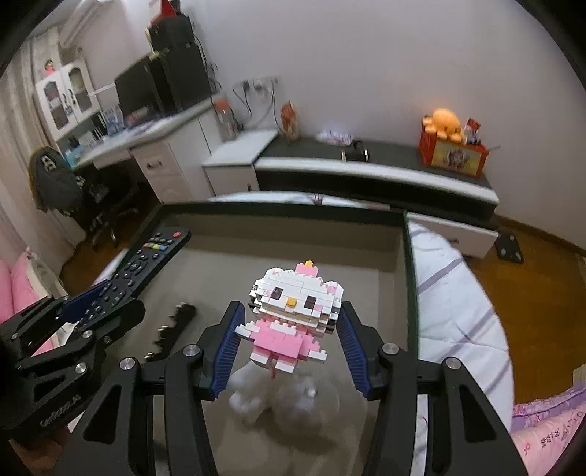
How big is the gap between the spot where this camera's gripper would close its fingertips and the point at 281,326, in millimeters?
35

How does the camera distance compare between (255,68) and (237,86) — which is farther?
(237,86)

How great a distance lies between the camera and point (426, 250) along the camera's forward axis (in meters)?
0.211

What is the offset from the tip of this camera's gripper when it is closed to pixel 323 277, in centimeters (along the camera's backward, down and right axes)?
(-8.4, -1.1, 3.2)

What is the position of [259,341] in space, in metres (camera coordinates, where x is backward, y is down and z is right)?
(-0.091, 0.038, -0.012)

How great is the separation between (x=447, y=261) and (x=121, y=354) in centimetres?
37.1

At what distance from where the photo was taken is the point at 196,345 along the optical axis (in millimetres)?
77

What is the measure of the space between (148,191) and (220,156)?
133.4 centimetres

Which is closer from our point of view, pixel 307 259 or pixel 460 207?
pixel 307 259

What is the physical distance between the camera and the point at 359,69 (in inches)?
30.99

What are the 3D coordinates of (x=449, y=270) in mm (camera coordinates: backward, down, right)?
(-190, 20, 165)

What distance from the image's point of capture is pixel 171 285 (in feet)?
0.767

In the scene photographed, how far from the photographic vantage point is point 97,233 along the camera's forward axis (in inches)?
60.00

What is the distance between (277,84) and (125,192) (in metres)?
1.498

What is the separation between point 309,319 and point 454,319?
0.520 feet

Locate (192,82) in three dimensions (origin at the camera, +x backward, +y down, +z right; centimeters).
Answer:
(-86.5, -88.9, -50.9)

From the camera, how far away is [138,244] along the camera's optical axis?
221 mm

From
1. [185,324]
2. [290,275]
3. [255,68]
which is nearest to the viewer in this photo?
[290,275]

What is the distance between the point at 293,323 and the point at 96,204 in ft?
6.330

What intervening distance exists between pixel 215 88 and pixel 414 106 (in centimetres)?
110.4

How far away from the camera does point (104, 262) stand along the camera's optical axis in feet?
4.455

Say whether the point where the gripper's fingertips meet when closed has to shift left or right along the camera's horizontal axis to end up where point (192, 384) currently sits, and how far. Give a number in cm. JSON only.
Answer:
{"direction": "left", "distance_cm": 3.3}

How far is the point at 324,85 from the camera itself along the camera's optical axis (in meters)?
0.912

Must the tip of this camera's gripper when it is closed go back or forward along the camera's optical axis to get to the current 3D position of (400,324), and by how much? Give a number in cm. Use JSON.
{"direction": "forward", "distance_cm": 2.0}

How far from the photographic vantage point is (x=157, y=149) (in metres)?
0.852

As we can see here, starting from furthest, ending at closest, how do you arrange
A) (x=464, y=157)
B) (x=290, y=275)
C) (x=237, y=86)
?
(x=237, y=86), (x=464, y=157), (x=290, y=275)

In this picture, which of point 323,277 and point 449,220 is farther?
point 449,220
